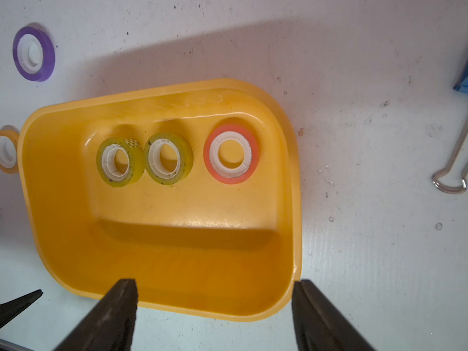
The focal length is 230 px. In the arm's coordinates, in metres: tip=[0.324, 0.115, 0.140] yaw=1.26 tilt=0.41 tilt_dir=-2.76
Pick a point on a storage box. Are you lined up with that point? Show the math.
Storage box: at (158, 271)
Spot straight below the gripper: (259, 201)
Error right in the picture ≈ -0.093 m
Error up in the picture ≈ -0.067 m
Picture right, in the arm's axes = (cos(yaw), sin(yaw)) = (cos(1.26), sin(1.26)) = (0.306, 0.952)
Picture up, in the arm's axes = (-sin(yaw), cos(yaw)) = (-0.952, 0.306)
Move = error right × picture right + error up × picture up = -0.093 × (0.306, 0.952) + (-0.067) × (-0.952, 0.306) = (0.035, -0.109) m
New position = tip + move = (0.324, 0.115) + (0.035, -0.109) = (0.359, 0.006) m
Length of the move = √(0.035² + (-0.109)²) = 0.114 m
Lined up (within 0.02 m)? 0.114 ≥ 0.02, so no
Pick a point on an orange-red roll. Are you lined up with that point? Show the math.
Orange-red roll: at (232, 152)
Spot straight below the gripper: (259, 201)
Error right in the picture ≈ -0.026 m
Error up in the picture ≈ 0.043 m
Picture right, in the arm's axes = (cos(yaw), sin(yaw)) = (cos(1.26), sin(1.26)) = (0.306, 0.952)
Picture up, in the arm's axes = (-sin(yaw), cos(yaw)) = (-0.952, 0.306)
Move = error right × picture right + error up × picture up = -0.026 × (0.306, 0.952) + 0.043 × (-0.952, 0.306) = (-0.049, -0.012) m
New position = tip + move = (0.324, 0.115) + (-0.049, -0.012) = (0.275, 0.103) m
Length of the move = √((-0.049)² + (-0.012)²) = 0.050 m
Lined up (within 0.02 m)? 0.050 ≥ 0.02, so no
